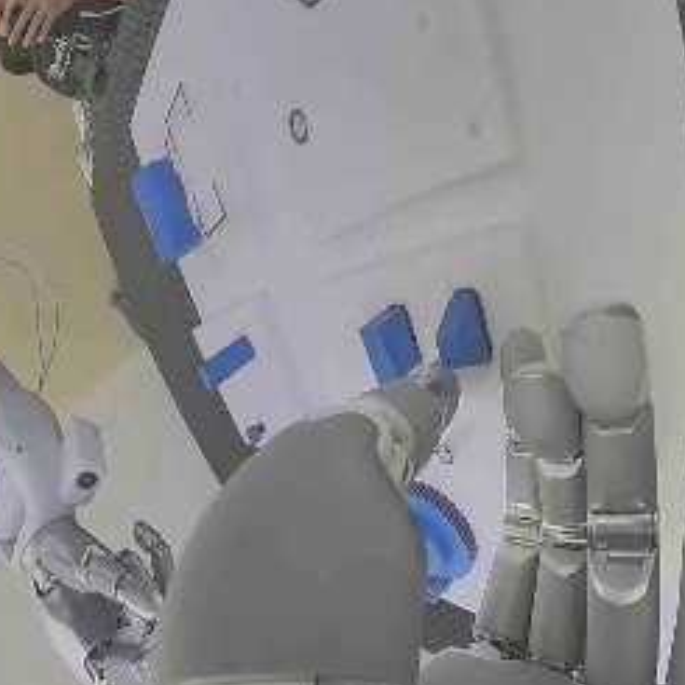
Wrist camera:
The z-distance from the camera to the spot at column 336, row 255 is 18 centimetres.
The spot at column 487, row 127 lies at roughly 11 centimetres from the camera.
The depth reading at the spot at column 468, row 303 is 13 centimetres.
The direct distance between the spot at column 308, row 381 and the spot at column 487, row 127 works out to 18 centimetres.
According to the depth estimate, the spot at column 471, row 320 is 13 centimetres from the camera.
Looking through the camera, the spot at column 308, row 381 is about 26 centimetres away.
